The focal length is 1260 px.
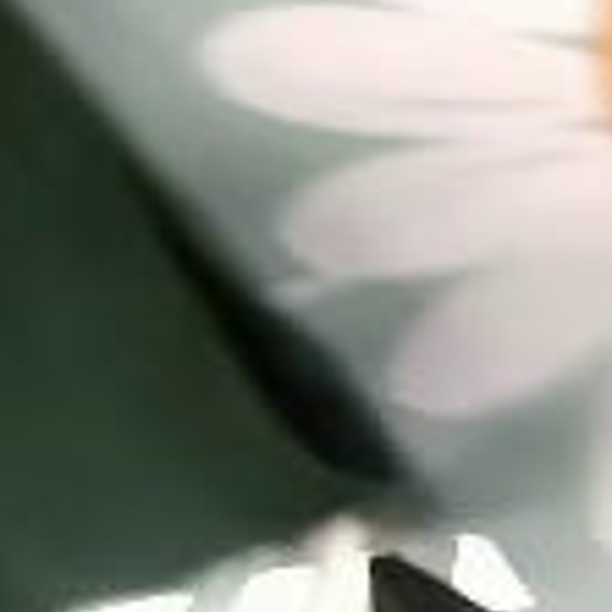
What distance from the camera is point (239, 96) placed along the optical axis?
15.4 centimetres

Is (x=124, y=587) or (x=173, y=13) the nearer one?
(x=173, y=13)

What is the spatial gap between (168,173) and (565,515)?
0.224 ft

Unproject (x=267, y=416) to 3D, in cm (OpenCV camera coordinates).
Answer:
(-0.5, 1.6, 17.9)

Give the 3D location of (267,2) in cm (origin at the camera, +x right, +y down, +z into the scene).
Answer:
(-0.4, -3.5, 14.6)

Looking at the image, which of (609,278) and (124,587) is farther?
(124,587)

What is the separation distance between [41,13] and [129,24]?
12mm

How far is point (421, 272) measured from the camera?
0.159 meters

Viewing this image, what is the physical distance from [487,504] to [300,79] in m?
0.064

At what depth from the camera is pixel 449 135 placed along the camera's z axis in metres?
0.148

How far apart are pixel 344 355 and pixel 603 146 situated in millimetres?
44

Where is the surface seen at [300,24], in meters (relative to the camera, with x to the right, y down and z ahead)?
(-0.001, -0.032, 0.146)

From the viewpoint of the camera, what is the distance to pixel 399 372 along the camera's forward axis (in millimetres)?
168

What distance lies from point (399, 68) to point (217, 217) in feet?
0.106

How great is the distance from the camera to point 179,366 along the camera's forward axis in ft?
0.590

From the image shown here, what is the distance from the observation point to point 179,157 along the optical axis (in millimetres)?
161

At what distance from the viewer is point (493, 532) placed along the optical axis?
0.580 ft

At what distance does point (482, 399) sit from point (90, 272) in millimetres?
56

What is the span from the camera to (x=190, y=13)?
0.491ft

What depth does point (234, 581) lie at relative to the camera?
7.87 inches
